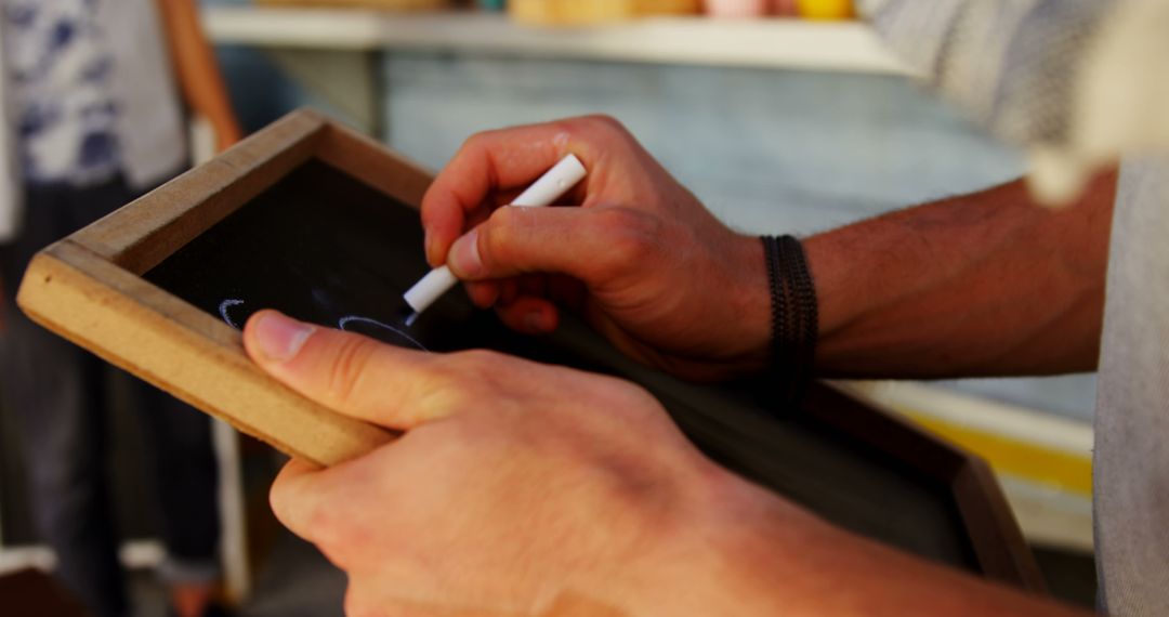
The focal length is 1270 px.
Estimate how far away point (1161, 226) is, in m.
0.347
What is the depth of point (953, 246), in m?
0.475
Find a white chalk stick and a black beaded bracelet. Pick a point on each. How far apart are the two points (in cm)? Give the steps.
White chalk stick: at (525, 199), depth: about 43.9 cm
Black beaded bracelet: at (791, 314), depth: about 45.2 cm
Gap across the image: about 10.2 cm
Depth gap = 45.2 - 43.9 = 1.3 cm
Total distance = sqrt(gap across the image^2 + depth gap^2) = sqrt(10.2^2 + 1.3^2) = 10.3 cm
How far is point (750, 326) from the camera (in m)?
0.447
